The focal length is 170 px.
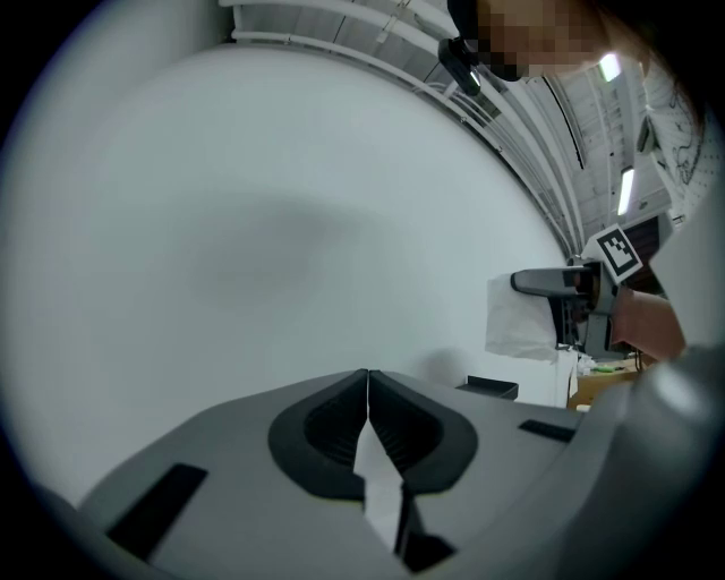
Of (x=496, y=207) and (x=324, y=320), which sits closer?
(x=324, y=320)

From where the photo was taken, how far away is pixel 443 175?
373mm

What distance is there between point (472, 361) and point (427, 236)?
246mm

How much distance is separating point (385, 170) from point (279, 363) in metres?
0.353

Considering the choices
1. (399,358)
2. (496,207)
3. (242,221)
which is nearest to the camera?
(242,221)

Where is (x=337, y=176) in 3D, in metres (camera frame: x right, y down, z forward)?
(-0.042, -0.177, 0.238)

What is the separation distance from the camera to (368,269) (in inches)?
8.82

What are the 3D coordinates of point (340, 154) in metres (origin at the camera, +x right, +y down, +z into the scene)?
(-0.041, -0.235, 0.253)

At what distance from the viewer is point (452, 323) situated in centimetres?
26.6

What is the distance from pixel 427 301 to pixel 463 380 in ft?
0.532

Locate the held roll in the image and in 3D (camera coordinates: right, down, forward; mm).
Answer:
[521,320], at (201, 40, 171)

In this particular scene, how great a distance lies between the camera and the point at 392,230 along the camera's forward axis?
25.5 centimetres

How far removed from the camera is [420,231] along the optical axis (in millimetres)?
281

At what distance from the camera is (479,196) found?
429 millimetres

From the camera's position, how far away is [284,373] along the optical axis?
15.9 centimetres

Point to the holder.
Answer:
(492,389)

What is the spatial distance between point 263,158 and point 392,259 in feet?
0.815

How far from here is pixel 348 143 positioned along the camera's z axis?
10.57 inches

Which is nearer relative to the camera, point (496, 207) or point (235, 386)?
point (235, 386)
